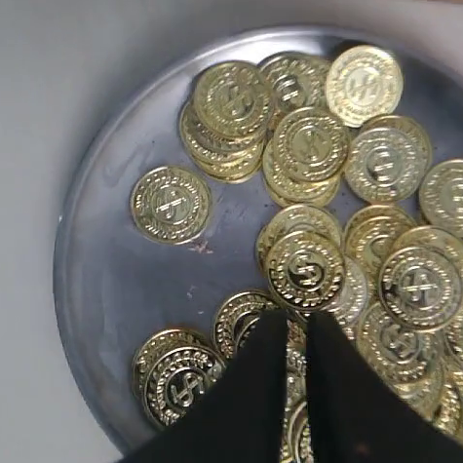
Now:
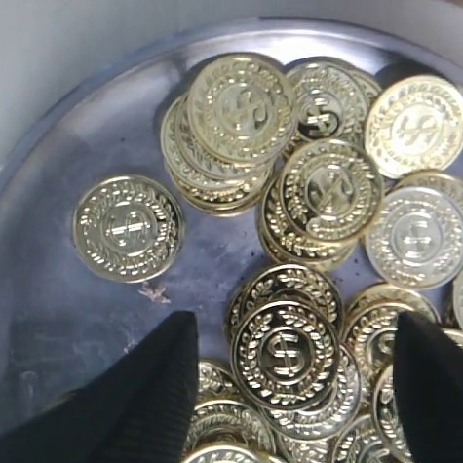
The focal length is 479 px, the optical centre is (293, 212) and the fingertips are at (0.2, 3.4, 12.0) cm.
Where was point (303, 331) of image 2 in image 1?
[315, 250]
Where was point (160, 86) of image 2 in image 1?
[171, 97]
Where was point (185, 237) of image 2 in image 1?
[214, 202]
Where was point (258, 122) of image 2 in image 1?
[247, 106]
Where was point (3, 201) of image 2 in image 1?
[79, 203]
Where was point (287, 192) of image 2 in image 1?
[280, 152]
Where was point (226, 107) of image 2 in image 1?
[222, 101]
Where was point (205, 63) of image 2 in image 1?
[200, 74]
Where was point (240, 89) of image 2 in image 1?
[229, 86]
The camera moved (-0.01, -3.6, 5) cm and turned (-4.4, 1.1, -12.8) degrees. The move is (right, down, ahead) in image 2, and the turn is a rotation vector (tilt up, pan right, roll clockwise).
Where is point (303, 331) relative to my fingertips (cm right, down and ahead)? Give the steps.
Match in image 1: (315, 250)
Lens distortion: small
Without the rotation = (315, 250) rotated by (4.4, -1.1, 12.8) degrees = (301, 216)
Parallax in y = 216 − 331 = -115 px
Pixels from centre = 216 − 212 = 4 px
Depth = (focal length × move down − pixels from centre × move ahead) ÷ parallax = (479 × (-3.6) − 4 × 5) ÷ (-115) = (-1724.4 − 20) ÷ (-115) = -1744.4 ÷ (-115) = 15.2 cm
Right of the camera = (x − centre x) × depth ÷ focal length = (303 − 293) × 15.2 ÷ 479 = 0.3 cm
Down from the camera = (y − centre y) × depth ÷ focal length = (331 − 212) × 15.2 ÷ 479 = 3.8 cm
Offset = (right, down, depth) − fingertips = (0.3, 3.8, 15.2) − (0.2, 3.4, 12.0) = (0.1, 0.4, 3.2) cm
Between the fingers? no
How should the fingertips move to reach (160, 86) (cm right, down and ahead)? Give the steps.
Match in image 1: (171, 97)
Lens distortion: small
Without the rotation = (171, 97) rotated by (4.4, -1.1, 12.8) degrees = (192, 31)
Parallax in y = 31 − 86 = -55 px
Pixels from centre = 31 − 212 = -181 px
Depth = (focal length × move down − pixels from centre × move ahead) ÷ parallax = (479 × (-3.6) − (-181) × 5) ÷ (-55) = (-1724.4 − (-905)) ÷ (-55) = -819.4 ÷ (-55) = 14.9 cm
Right of the camera = (x − centre x) × depth ÷ focal length = (160 − 293) × 14.9 ÷ 479 = -4.1 cm
Down from the camera = (y − centre y) × depth ÷ focal length = (86 − 212) × 14.9 ÷ 479 = -3.9 cm
Offset = (right, down, depth) − fingertips = (-4.1, -3.9, 14.9) − (0.2, 3.4, 12.0) = (-4.3, -7.3, 2.9) cm
Between the fingers? no
